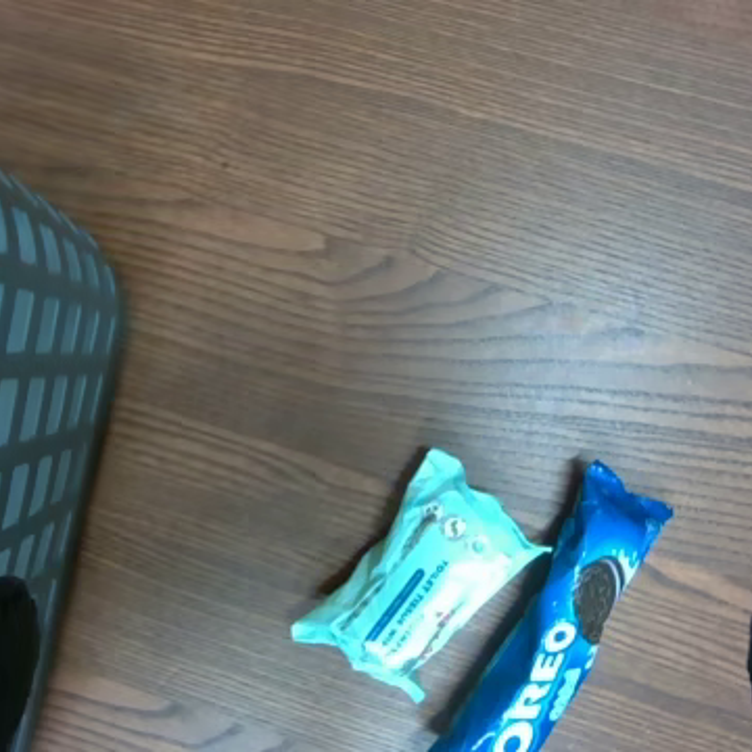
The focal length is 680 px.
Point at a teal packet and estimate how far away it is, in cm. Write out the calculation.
Position in the image: (454, 550)
Edges: (357, 669), (492, 496)
Size in pixels = √((492 - 357)² + (669 - 496)²) = 219 px
Real size ≈ 11.6 cm
Distance = focal length · real size / size in pixels = 680 · 11.6 / 219 = 36.0 cm
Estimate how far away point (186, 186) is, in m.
0.39
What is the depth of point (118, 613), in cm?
39.9
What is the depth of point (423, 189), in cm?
38.9
